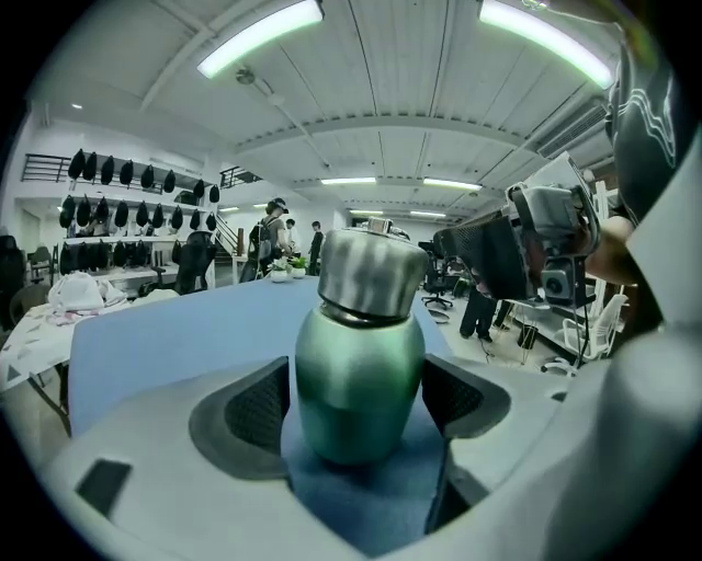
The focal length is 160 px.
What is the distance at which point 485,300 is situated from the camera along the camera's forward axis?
1.711 metres

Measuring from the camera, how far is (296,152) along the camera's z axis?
108.87 inches

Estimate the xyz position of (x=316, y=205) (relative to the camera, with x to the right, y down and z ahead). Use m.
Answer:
(-1.187, -2.281, 4.913)

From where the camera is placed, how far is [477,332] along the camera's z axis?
6.165 feet

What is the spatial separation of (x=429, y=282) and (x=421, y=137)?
8.439 ft

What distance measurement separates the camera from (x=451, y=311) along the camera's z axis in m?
2.803

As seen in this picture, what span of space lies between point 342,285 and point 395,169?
410.2cm

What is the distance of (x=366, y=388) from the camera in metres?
0.081

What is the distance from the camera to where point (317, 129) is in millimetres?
1934

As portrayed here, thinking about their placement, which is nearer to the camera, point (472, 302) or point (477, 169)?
point (472, 302)

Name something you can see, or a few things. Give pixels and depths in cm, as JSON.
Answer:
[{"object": "bottle", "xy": [357, 373], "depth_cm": 8.1}, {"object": "steel lid", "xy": [371, 268], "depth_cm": 8.2}]

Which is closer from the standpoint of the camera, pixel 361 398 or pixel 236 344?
pixel 361 398

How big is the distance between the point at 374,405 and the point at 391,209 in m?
5.626

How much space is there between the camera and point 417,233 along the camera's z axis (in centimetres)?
515.2

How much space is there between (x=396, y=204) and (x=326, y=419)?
5.679 metres

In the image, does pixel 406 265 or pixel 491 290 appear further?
pixel 491 290

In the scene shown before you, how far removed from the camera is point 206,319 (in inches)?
9.34

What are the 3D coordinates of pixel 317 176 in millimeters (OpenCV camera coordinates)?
(-962, -2657, 3917)
